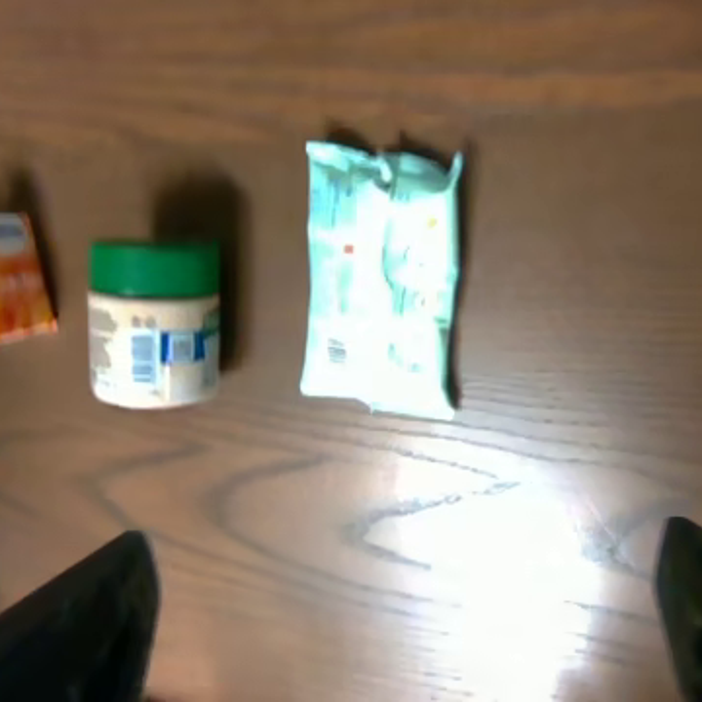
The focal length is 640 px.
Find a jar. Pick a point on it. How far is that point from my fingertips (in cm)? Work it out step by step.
Where the fingertips would meet: pixel (392, 580), depth ≈ 9.5 cm
Jar: pixel (156, 324), depth ≈ 31.1 cm
Ahead = object depth - fingertip depth = 31.1 - 9.5 = 21.6 cm
Right of the fingertips ≈ -11.6 cm
Down from the fingertips ≈ -4.7 cm
Straight-line distance = √(ahead² + right² + down²) = √(21.6² + (-11.6)² + (-4.7)²) = 25.0 cm
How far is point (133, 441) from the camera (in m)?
0.409
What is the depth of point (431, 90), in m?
0.304
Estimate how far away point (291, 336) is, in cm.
35.5
